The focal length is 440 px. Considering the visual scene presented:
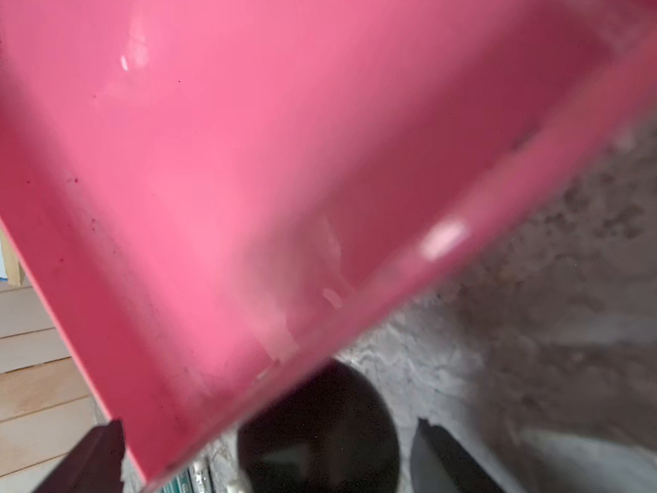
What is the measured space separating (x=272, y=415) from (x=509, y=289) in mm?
56

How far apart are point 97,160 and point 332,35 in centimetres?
10.9

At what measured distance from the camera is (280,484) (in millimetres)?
93

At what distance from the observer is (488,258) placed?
100 mm

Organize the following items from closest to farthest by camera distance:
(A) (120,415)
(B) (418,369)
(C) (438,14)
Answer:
(C) (438,14) → (B) (418,369) → (A) (120,415)

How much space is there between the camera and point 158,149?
12.2 cm

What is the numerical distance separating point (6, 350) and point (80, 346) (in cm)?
65.6

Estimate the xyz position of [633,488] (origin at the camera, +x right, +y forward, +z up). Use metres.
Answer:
(0.051, 0.087, -0.038)

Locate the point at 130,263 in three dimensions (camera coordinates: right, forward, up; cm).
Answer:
(-7.3, 15.3, -0.6)

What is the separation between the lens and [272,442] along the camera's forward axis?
0.312 feet

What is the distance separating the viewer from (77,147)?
0.493 ft

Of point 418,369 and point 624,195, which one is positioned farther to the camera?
point 418,369

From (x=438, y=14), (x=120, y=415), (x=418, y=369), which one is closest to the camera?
(x=438, y=14)

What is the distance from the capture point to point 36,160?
0.157 meters

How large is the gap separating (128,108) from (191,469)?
23.3 cm

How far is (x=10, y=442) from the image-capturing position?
2.053ft

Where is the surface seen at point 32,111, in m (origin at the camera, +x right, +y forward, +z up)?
(-0.119, 0.157, 0.050)

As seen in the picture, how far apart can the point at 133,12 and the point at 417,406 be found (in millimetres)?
122

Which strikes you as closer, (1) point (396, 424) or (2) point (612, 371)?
(2) point (612, 371)

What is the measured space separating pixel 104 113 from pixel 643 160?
139mm

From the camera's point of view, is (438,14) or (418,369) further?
(418,369)

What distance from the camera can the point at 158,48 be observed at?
4.05 inches

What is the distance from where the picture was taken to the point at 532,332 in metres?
0.096
